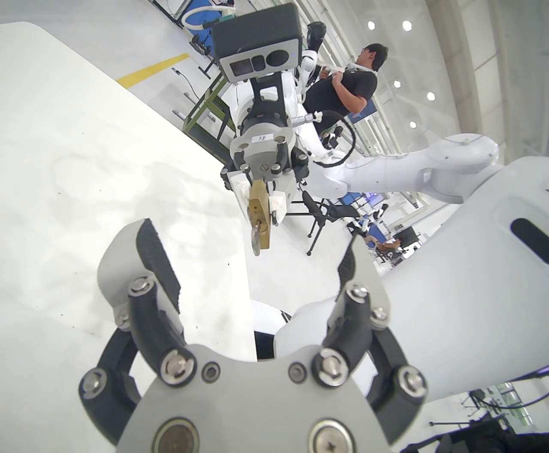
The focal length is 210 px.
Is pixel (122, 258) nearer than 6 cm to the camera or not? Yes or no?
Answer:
no
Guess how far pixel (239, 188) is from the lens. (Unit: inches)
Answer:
7.1 in
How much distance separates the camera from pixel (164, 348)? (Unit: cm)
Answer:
6.0 cm
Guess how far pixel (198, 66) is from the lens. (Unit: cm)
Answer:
353.5 cm
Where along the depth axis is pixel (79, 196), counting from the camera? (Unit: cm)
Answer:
25.7 cm
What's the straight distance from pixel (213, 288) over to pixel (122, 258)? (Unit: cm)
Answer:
28.3 cm
